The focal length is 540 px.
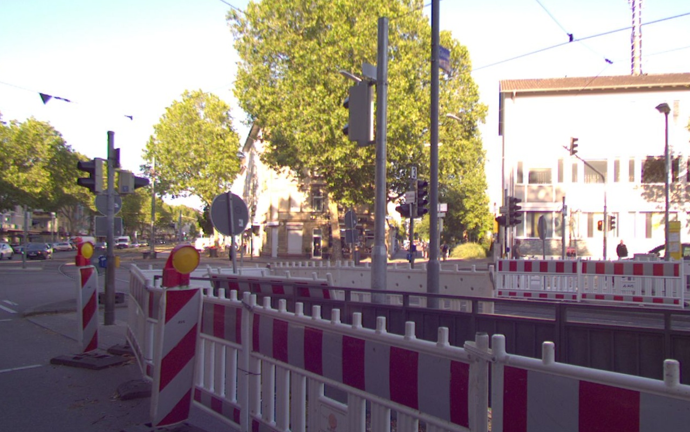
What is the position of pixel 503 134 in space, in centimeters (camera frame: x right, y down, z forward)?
(1313, -655, 4389)

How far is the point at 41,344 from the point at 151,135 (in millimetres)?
60086

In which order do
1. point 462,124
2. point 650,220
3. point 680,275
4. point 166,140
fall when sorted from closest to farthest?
point 680,275, point 650,220, point 462,124, point 166,140

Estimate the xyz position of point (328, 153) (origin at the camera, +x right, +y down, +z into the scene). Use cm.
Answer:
(-105, -406, 3613)

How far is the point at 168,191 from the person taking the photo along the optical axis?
6474cm

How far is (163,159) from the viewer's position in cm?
6040

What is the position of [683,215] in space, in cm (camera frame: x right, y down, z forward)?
(2276, -3, 3445)

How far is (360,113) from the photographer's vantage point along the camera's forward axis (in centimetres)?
537

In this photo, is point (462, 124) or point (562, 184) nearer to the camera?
point (562, 184)

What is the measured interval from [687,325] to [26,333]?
1174cm

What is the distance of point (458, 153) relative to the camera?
46525 mm

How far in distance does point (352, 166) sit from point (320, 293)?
35.6m

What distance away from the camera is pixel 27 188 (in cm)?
6728

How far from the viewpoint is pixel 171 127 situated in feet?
212

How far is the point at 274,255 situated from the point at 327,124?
2375 cm

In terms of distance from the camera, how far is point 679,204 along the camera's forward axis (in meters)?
34.5

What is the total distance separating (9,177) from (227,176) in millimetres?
23791

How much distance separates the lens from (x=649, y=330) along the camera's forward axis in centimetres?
914

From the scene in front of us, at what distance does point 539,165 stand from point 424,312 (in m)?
33.7

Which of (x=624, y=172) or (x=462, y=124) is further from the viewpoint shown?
(x=462, y=124)

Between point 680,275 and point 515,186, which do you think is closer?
point 680,275

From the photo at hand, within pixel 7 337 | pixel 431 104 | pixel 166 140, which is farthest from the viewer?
pixel 166 140

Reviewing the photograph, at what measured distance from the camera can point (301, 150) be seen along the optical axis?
3648 cm
